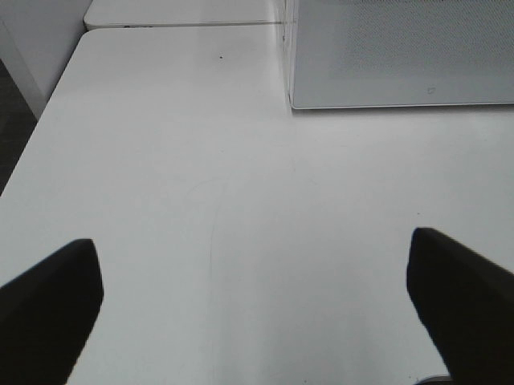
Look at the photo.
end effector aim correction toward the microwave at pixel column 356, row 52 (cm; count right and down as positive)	+12.0, -4.2
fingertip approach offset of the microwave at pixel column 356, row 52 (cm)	37.2
